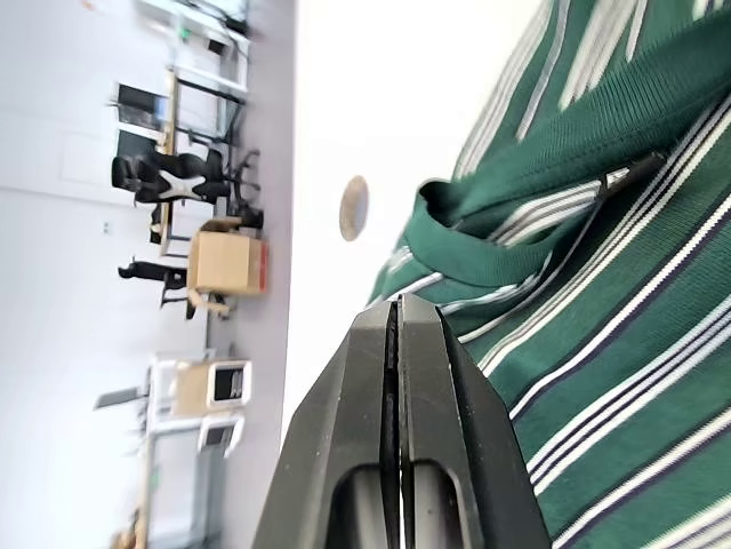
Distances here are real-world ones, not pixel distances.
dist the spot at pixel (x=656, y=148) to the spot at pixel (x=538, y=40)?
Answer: ~0.091m
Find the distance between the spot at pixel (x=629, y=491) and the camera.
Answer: ~0.121m
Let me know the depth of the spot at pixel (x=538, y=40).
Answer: ~0.166m
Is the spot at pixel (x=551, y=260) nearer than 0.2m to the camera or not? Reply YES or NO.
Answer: YES
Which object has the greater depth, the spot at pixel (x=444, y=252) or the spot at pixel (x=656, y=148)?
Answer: The spot at pixel (x=444, y=252)
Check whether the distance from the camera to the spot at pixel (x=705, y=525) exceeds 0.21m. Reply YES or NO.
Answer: NO
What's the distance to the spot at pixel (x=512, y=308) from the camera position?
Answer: ~0.153m
